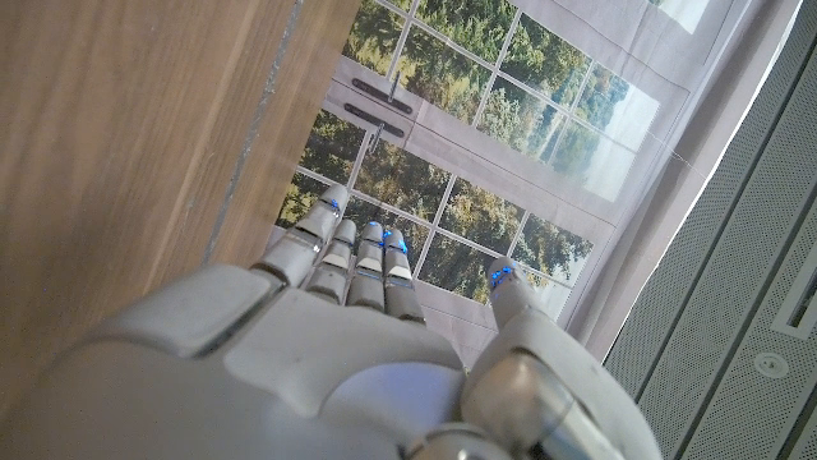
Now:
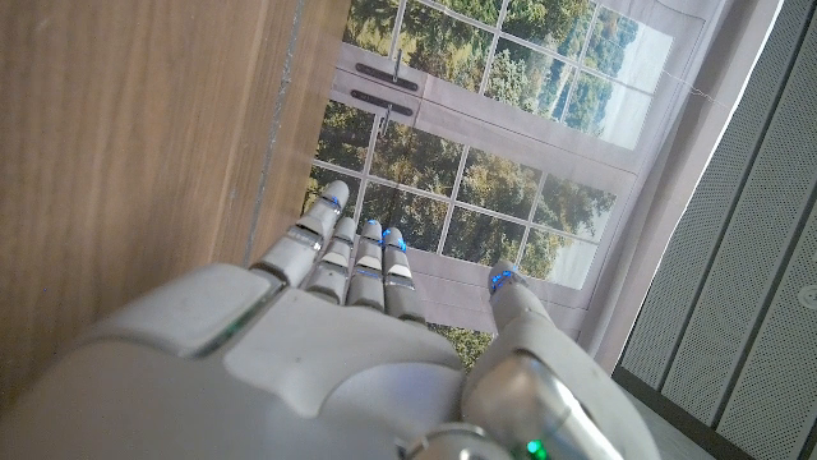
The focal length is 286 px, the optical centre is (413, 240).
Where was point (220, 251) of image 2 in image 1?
[166, 266]
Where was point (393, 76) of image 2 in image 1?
[389, 96]
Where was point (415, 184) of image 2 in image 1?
[398, 205]
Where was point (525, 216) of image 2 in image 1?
[504, 251]
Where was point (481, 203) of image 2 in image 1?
[462, 233]
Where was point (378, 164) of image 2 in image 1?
[363, 180]
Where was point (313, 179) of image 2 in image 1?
[294, 186]
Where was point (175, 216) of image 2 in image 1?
[110, 229]
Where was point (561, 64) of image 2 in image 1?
[553, 111]
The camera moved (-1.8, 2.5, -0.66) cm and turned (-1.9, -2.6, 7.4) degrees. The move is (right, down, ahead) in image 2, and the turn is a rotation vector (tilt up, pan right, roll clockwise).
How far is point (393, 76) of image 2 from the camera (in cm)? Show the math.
Same point in image 1: (389, 96)
Lens distortion: small, but non-square pixels can throw off triangulation
Estimated depth ≈ 56.8 cm
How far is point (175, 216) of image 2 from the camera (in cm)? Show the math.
Same point in image 1: (110, 229)
Lens distortion: small
Corrected for the turn = (110, 229) rotated by (1.9, 2.6, -7.4) degrees = (137, 257)
Disparity in y = 257 - 216 = 41 px
Pixels from centre = 257 - 240 = 17 px
Depth = (focal length · move down - pixels from centre · move ahead) / disparity = (286 · 2.5 - 17 · (-0.66)) / 41 = (715 - (-11.22)) / 41 = 726.22 / 41 = 17.7 cm
